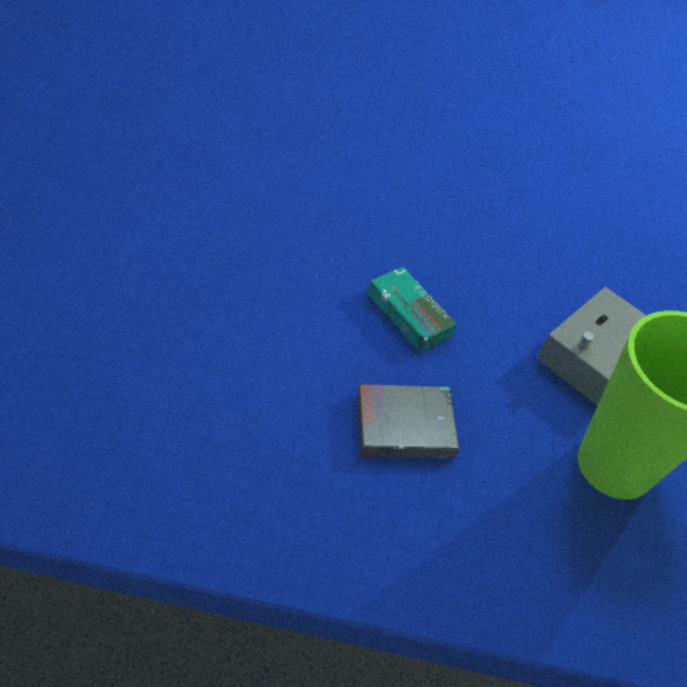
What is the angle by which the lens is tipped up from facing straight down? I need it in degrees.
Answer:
39°
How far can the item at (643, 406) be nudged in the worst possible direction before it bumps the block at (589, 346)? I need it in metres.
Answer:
0.014 metres
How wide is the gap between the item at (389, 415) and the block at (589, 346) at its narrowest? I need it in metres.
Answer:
0.073 metres
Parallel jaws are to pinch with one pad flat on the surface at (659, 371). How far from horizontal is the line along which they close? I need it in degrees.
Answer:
6°
